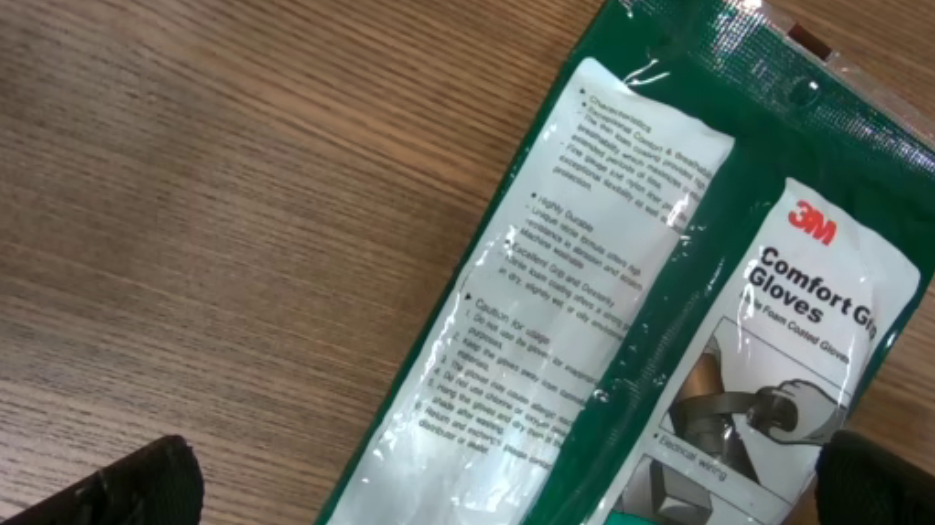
Prompt: What is the depth gap between the gripper fingertips and the packet, along the approach direction only? Reply in plain English.
Response: About 85 millimeters.

Prompt: Figure out whether the packet lies left or right of the hand. Reply in plain English.
Response: That's right.

